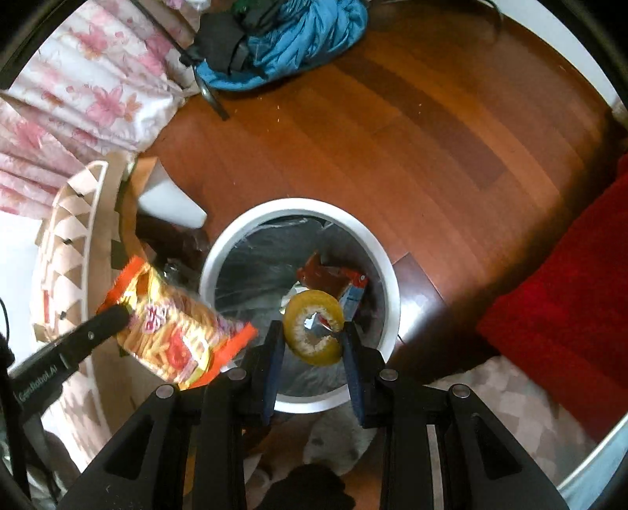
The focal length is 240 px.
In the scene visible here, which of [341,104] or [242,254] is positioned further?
[341,104]

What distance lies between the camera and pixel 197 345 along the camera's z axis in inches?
5.94

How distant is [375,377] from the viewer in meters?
0.08

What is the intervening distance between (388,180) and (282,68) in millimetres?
473

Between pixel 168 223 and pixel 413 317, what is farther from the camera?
pixel 168 223

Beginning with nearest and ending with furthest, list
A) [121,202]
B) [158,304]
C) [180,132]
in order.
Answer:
[158,304] → [121,202] → [180,132]

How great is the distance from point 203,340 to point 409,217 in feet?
1.52

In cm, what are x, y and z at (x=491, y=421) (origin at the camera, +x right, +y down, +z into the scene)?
(5.4, 4.6, 4.6)

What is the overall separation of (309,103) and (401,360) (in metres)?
0.71

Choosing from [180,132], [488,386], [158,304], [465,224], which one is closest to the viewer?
[158,304]

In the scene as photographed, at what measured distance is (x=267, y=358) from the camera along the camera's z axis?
8.8 cm

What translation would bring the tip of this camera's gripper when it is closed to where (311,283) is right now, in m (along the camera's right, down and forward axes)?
(-0.003, -0.008, 0.270)

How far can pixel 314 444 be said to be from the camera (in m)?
0.40

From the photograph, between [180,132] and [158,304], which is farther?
[180,132]

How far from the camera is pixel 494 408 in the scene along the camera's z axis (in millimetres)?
144

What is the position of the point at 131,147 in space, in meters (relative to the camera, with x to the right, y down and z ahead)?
(-0.849, -0.559, 0.796)

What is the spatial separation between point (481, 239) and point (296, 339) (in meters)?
0.50

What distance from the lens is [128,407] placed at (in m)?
0.17

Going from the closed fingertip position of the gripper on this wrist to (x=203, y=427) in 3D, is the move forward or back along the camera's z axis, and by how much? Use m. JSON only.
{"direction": "back", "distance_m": 0.079}

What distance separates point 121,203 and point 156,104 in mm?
713

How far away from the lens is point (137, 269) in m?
0.15

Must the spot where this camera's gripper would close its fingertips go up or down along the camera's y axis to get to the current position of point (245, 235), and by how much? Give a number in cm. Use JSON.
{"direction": "up", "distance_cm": 7.5}

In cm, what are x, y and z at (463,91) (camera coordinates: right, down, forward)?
(44.0, -50.9, 45.9)

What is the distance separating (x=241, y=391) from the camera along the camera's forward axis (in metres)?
0.07

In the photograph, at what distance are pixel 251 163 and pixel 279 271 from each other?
384 mm

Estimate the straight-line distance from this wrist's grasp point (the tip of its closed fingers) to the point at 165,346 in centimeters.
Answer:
11.0

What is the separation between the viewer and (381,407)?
0.214 ft
